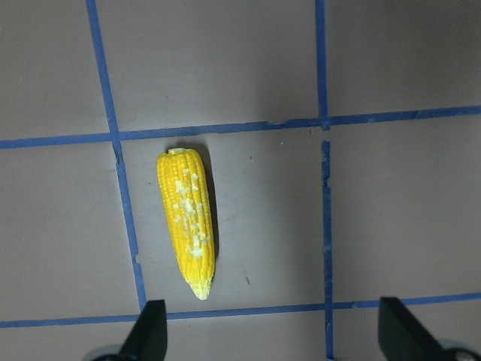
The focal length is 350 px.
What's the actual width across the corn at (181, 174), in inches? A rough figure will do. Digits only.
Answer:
2
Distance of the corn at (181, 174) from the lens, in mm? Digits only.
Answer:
358
